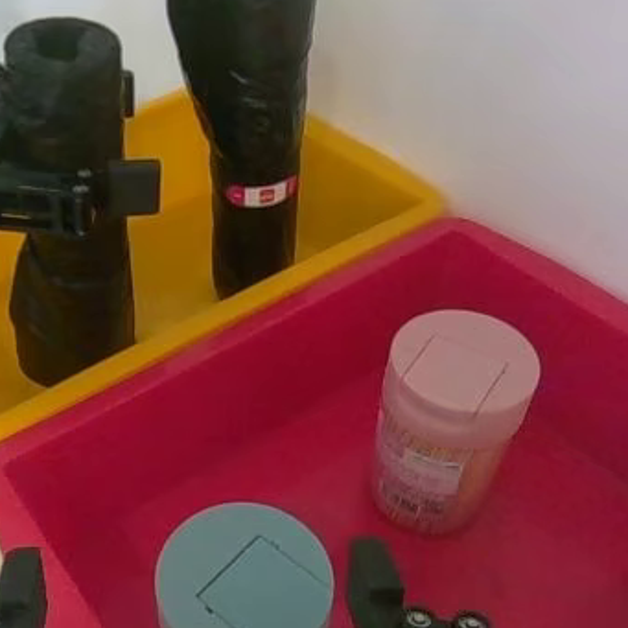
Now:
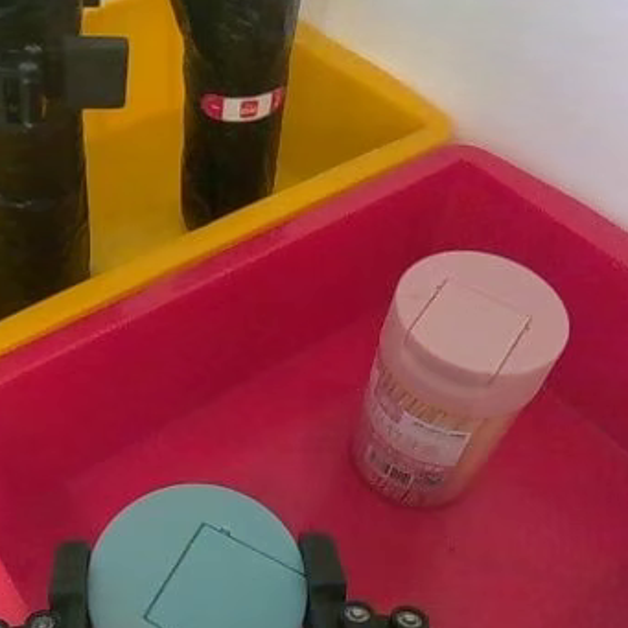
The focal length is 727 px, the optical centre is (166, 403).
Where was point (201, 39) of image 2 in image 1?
[223, 143]
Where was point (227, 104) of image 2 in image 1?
[248, 192]
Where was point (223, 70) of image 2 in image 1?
[243, 167]
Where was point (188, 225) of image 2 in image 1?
[219, 295]
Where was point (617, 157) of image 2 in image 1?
[584, 223]
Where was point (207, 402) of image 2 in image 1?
[240, 446]
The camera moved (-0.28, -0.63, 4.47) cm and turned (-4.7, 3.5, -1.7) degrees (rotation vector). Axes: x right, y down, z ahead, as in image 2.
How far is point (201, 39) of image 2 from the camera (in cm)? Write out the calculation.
Same point in image 1: (223, 143)
Lens distortion: small
Without the rotation = (223, 143) rotated by (4.7, -3.5, 1.7) degrees = (188, 76)
Parallax in y = 76 - 39 = 37 px
Pixels from centre = 76 - 403 = -327 px
Depth = (focal length · move down - pixels from centre · move ahead) / parallax = (727 · (-0.63) - (-327) · 4.47) / 37 = (-458.01 - (-1461.69)) / 37 = 1003.68 / 37 = 27.1 cm
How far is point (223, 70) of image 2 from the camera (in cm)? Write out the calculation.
Same point in image 1: (243, 167)
Lens distortion: small
Without the rotation = (243, 167) rotated by (4.7, -3.5, 1.7) degrees = (208, 102)
Parallax in y = 102 - 70 = 32 px
Pixels from centre = 102 - 403 = -301 px
Depth = (focal length · move down - pixels from centre · move ahead) / parallax = (727 · (-0.63) - (-301) · 4.47) / 32 = (-458.01 - (-1345.47)) / 32 = 887.46 / 32 = 27.7 cm
